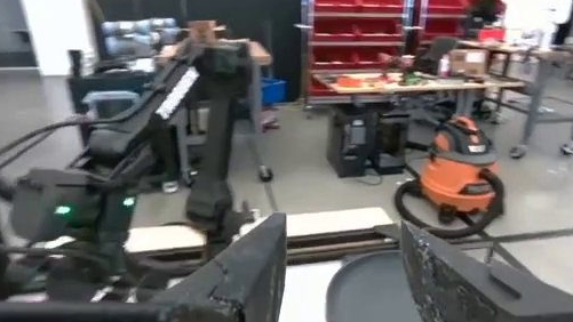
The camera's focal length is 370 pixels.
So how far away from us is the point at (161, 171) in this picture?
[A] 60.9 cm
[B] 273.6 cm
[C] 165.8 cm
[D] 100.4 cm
B
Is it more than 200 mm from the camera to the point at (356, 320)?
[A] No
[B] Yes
B
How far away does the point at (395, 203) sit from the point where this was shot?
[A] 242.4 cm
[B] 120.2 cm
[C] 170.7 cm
A
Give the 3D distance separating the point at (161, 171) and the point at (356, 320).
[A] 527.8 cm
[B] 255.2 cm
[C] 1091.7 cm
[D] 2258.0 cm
B
